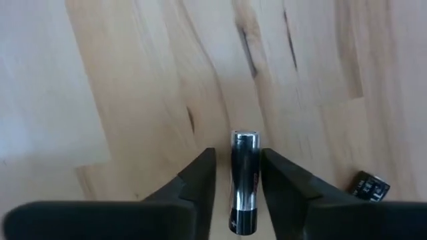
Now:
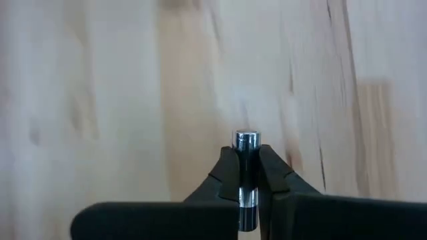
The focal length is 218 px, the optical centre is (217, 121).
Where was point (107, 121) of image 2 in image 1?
out of view
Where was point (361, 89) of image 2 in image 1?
out of view
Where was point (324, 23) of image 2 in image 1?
out of view
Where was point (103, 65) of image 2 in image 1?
out of view
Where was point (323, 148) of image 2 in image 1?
[285, 11]
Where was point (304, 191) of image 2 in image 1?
on the gripper
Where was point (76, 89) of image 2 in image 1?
out of view
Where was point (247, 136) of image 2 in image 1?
moved
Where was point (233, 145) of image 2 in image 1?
on the gripper
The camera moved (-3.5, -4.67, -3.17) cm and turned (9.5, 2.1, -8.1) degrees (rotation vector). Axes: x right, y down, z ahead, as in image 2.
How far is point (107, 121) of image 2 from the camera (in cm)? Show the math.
In image 1: out of view, so can't triangulate
Estimated depth ≈ 13.5 cm
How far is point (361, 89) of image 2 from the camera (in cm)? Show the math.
In image 1: out of view, so can't triangulate
Estimated depth ≈ 14.4 cm
